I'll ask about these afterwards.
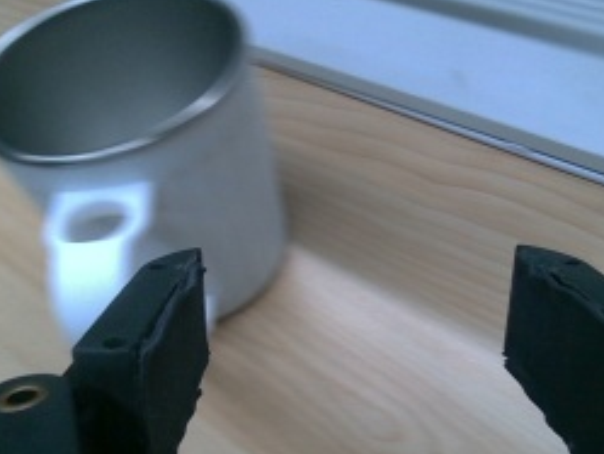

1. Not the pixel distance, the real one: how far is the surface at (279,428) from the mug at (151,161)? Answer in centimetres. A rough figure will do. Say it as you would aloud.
eleven centimetres
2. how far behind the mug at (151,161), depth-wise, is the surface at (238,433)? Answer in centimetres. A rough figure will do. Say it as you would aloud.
five centimetres
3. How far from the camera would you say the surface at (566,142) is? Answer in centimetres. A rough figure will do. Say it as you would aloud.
twenty-three centimetres
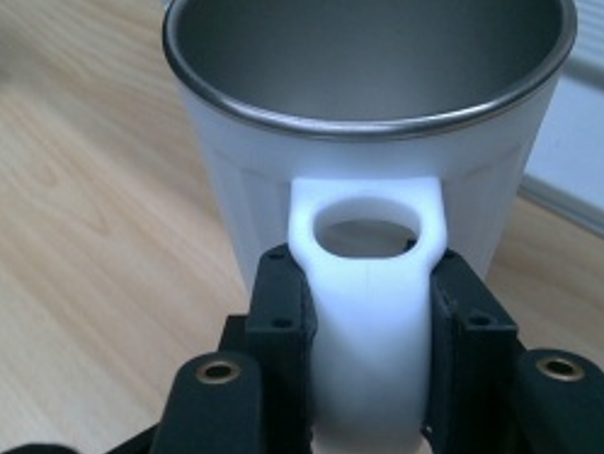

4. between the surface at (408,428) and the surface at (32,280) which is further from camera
the surface at (32,280)
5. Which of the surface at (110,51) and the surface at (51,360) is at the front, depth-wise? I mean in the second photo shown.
the surface at (51,360)
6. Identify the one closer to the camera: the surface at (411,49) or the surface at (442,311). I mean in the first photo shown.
the surface at (442,311)
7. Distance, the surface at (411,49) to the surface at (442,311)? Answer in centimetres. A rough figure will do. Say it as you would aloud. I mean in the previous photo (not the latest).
fifteen centimetres
